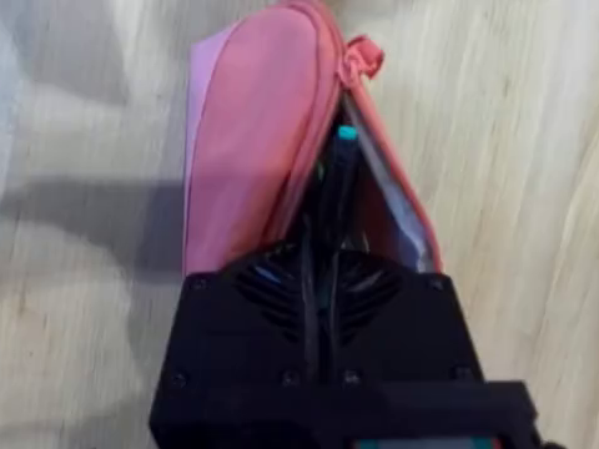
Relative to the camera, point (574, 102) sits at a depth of 33.2 cm.
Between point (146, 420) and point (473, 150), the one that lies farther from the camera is point (473, 150).
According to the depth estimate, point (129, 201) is 24.9 cm from the camera.
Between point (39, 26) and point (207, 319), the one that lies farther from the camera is point (39, 26).
